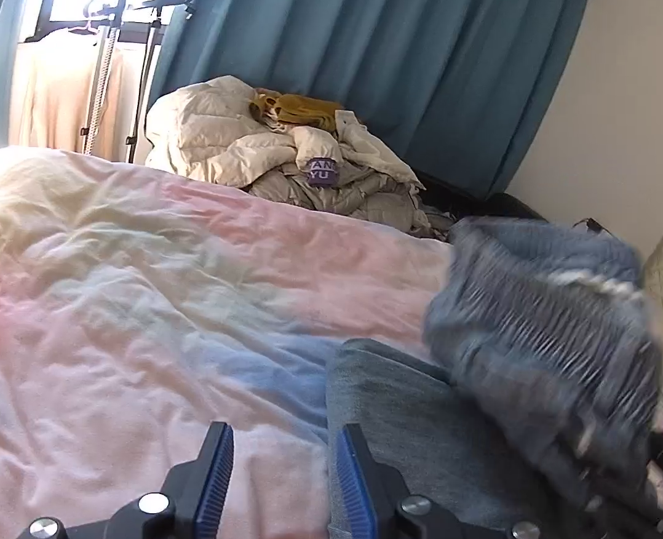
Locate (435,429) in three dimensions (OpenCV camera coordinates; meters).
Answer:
(0.089, 0.127, 0.283)

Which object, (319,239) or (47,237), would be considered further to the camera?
(319,239)

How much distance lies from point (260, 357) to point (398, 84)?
151.5 centimetres

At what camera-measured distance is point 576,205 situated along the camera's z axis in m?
1.485

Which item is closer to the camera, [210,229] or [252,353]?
[252,353]

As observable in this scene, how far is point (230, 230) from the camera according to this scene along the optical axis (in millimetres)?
465

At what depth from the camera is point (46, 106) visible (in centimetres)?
88.9

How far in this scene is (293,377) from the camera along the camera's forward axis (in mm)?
316

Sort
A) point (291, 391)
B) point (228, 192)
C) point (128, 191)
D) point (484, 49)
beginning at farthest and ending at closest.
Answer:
point (484, 49) → point (228, 192) → point (128, 191) → point (291, 391)

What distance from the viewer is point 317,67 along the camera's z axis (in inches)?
54.28

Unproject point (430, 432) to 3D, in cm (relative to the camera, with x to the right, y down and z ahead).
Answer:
(8.3, 12.8, 27.9)

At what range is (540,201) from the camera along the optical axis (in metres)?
1.689

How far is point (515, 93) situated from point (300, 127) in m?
1.265

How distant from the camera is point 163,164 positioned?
0.950m

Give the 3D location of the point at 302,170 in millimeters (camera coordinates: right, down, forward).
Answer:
(-75, -286, 1056)

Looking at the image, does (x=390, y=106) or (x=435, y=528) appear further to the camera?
(x=390, y=106)

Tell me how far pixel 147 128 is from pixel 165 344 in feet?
3.292

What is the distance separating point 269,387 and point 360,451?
208mm

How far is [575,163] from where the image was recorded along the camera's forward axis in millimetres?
1504

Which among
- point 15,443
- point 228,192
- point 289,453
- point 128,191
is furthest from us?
point 228,192

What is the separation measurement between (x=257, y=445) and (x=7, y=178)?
43.8 cm

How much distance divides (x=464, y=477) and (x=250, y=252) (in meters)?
0.338

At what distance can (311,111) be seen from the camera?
3.648 feet
